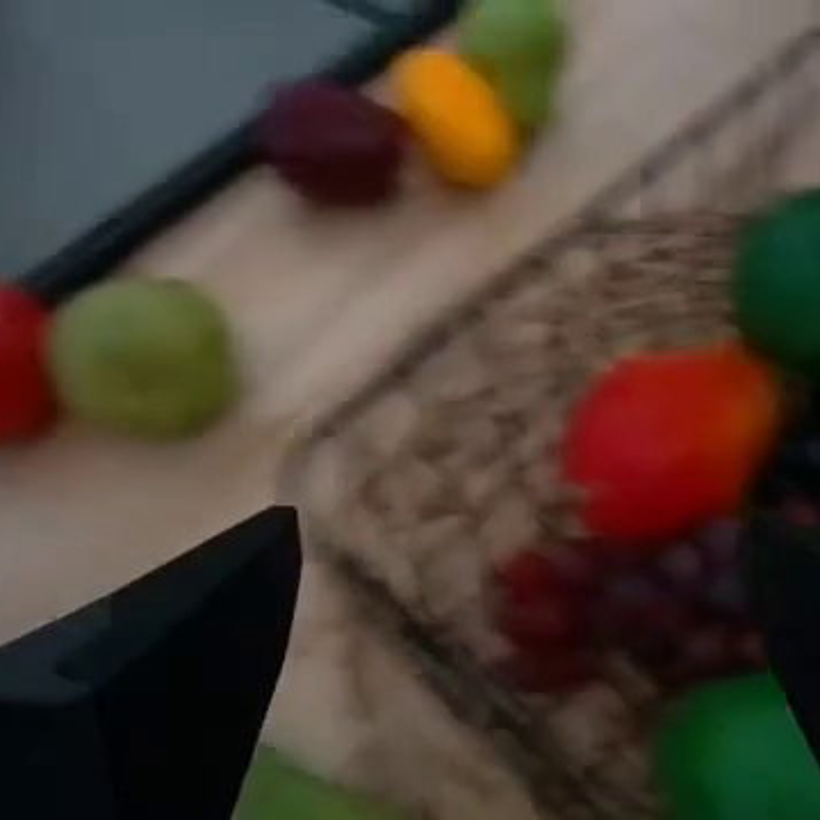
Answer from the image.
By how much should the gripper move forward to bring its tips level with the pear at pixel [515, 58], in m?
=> ~0.38 metres
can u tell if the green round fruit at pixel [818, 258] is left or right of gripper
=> Right
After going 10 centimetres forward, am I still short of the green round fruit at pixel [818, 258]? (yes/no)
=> Yes
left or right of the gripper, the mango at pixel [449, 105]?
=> Left
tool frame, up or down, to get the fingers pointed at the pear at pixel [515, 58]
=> Up
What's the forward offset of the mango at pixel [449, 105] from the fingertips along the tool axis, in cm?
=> ~35 centimetres
